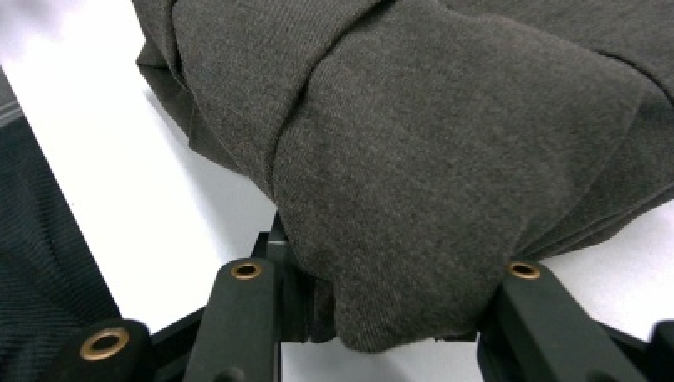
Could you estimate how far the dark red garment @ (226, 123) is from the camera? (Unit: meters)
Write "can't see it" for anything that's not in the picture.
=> can't see it
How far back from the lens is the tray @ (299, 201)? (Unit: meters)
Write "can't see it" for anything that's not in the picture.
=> can't see it
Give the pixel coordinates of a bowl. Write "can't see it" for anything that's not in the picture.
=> can't see it
